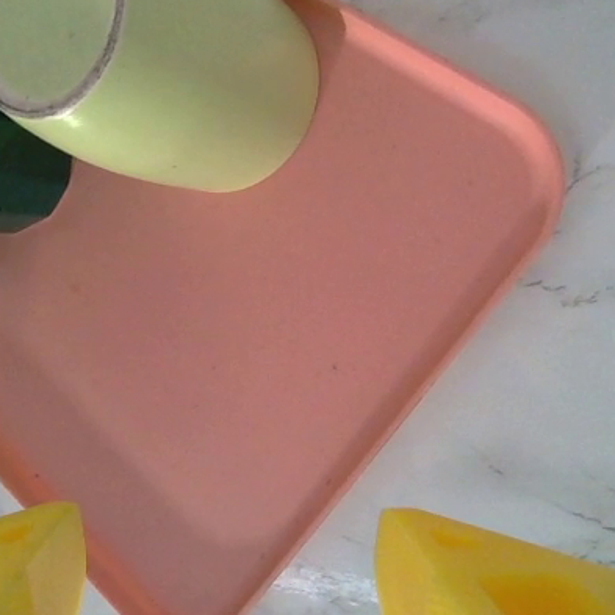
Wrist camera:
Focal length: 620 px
**If this photo were flipped left-to-right, on which side would the yellow-green mug seen at (151, 58) appear, right or left?
[1] right
[2] left**
[1] right

**If the robot turns its camera a little to the left, does the yellow-green mug seen at (151, 58) move toward the middle of the view?
[1] yes
[2] no**
[1] yes

